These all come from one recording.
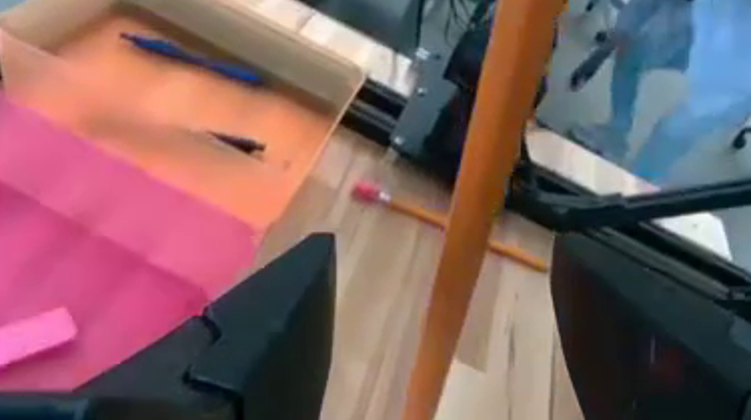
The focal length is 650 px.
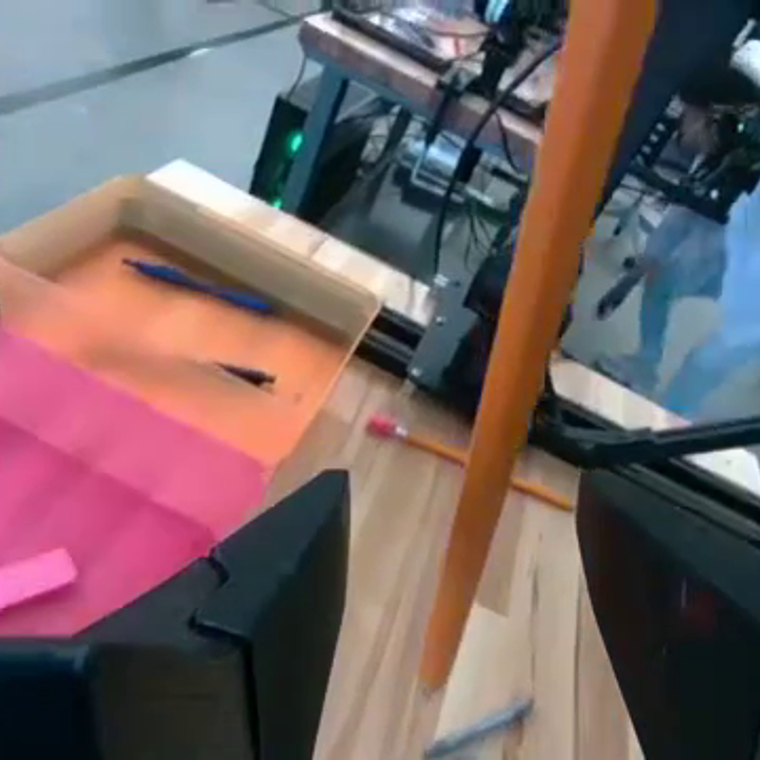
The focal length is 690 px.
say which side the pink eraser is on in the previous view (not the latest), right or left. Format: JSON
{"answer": "left"}
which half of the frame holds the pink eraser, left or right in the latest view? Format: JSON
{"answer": "left"}
